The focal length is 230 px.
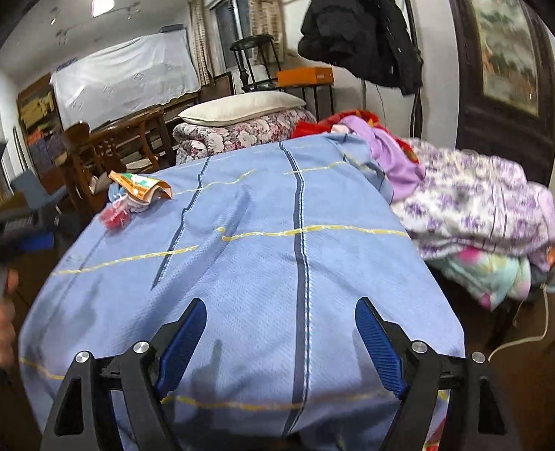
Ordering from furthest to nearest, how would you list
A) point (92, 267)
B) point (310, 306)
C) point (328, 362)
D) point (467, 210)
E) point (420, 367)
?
point (467, 210) > point (92, 267) > point (310, 306) > point (328, 362) > point (420, 367)

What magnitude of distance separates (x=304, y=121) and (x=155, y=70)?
2.57 meters

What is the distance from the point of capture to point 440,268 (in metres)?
0.45

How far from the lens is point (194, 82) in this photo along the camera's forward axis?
2.62 metres

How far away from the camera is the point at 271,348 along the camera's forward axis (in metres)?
0.12

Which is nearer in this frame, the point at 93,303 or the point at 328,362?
the point at 328,362

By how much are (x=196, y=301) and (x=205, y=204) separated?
0.20 metres

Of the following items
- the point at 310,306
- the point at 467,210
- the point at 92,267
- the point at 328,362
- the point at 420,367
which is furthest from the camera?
the point at 467,210

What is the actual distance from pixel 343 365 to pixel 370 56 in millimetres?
1075

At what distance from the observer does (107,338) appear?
0.13 meters

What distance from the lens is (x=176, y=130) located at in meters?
1.14

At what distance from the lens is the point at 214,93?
253.1cm

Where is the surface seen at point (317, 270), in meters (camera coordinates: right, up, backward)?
(0.030, -0.033, -0.167)

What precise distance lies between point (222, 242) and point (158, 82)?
3255 millimetres

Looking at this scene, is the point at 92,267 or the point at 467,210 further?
the point at 467,210

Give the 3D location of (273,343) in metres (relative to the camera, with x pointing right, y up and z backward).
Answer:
(-0.003, -0.070, -0.123)

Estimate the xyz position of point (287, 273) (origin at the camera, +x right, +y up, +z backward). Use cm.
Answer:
(0.8, -3.6, -16.9)

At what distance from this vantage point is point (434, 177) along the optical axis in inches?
25.93

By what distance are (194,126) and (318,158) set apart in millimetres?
931

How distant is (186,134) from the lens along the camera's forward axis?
1062 mm

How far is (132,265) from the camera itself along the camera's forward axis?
8.22 inches

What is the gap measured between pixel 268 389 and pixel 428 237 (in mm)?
503

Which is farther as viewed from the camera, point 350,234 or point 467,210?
point 467,210
